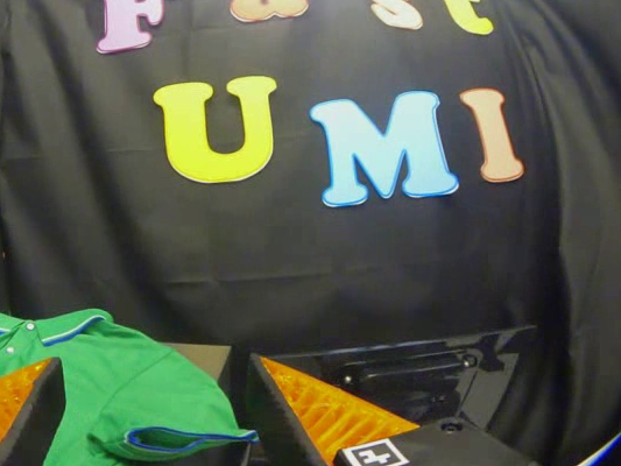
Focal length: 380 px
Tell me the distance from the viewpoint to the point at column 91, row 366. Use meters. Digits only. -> 0.299
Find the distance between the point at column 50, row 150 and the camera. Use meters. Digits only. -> 0.810
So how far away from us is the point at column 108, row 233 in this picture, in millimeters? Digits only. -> 887
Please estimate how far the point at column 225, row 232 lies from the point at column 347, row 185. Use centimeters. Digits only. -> 33.4
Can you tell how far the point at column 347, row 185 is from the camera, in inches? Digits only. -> 37.5
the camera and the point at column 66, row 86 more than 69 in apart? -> Nope.
